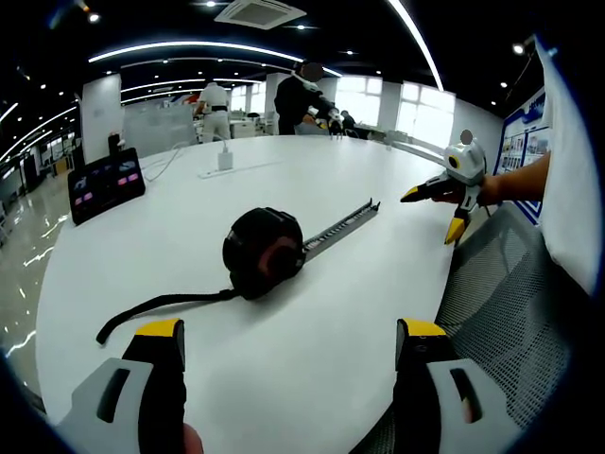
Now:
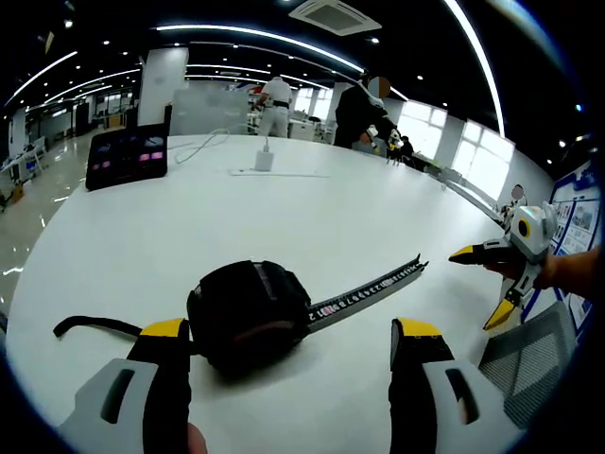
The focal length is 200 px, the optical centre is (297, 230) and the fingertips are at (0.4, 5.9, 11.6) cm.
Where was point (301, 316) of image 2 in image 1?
[299, 240]
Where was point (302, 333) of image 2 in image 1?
[302, 257]
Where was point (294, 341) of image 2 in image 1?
[298, 265]
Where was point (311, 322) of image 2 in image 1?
[304, 253]
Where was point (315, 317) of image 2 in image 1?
[306, 250]
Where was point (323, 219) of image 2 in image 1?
[290, 192]
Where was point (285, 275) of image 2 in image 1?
[281, 212]
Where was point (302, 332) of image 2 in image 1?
[302, 255]
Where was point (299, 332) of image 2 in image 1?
[300, 254]
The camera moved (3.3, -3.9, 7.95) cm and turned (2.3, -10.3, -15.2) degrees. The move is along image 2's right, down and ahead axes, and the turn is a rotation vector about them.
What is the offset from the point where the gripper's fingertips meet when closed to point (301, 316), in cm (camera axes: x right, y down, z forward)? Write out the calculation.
Same point in image 1: (299, 240)
Lens distortion: too large to triangulate
Depth ≈ 12.2 cm
Right of the camera ≈ 0.2 cm
Down from the camera ≈ 5.6 cm
From the fingertips = (right, down, depth) - fingertips = (0.2, 5.6, 12.2) - (0.4, 5.9, 11.6) = (-0.2, -0.3, 0.6) cm
Between the fingers? maybe
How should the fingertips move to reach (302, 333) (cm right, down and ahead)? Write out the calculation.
Same point in image 1: (302, 257)
Lens distortion: too large to triangulate
Depth ≈ 14.4 cm
Right of the camera ≈ 0.4 cm
Down from the camera ≈ 8.2 cm
From the fingertips = (right, down, depth) - fingertips = (0.4, 8.2, 14.4) - (0.4, 5.9, 11.6) = (0.0, 2.3, 2.8) cm
Between the fingers? no
